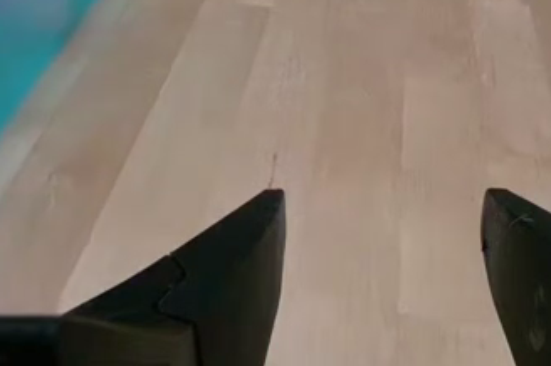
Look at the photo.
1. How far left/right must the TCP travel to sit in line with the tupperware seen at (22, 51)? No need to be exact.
Left by 177 mm.
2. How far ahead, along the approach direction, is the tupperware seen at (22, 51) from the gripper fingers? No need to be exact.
Around 183 mm.
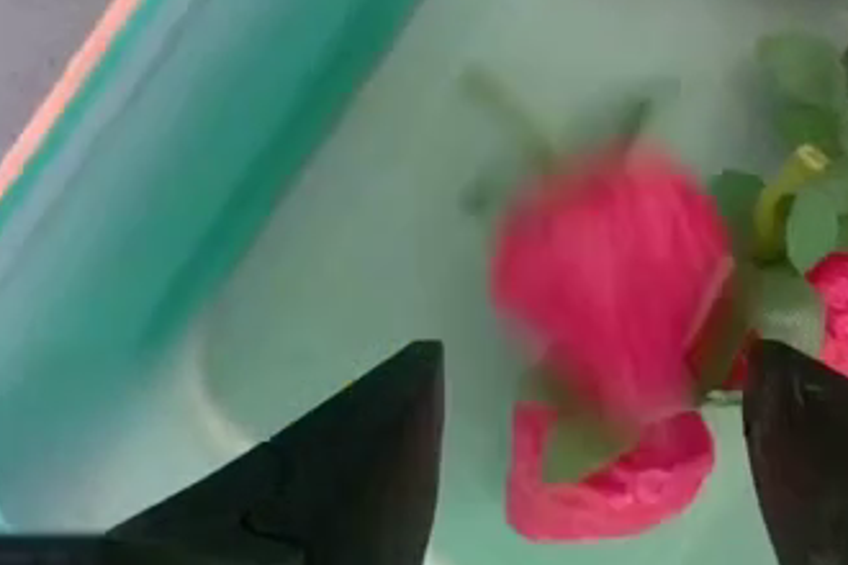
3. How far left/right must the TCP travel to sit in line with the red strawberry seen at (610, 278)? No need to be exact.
Right by 1 mm.
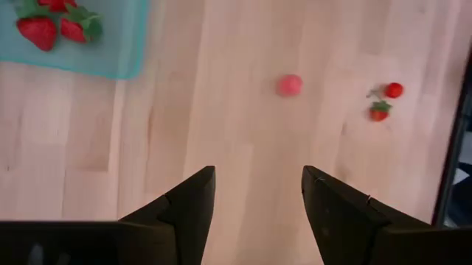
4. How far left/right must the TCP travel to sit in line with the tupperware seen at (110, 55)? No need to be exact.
Left by 164 mm.
